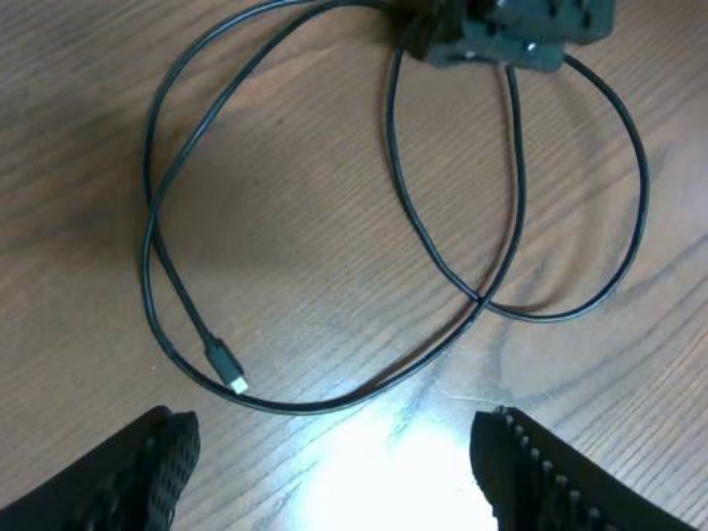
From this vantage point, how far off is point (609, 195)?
About 12.2 in
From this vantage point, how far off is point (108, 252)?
About 10.1 in
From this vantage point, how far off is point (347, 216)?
About 11.1 in
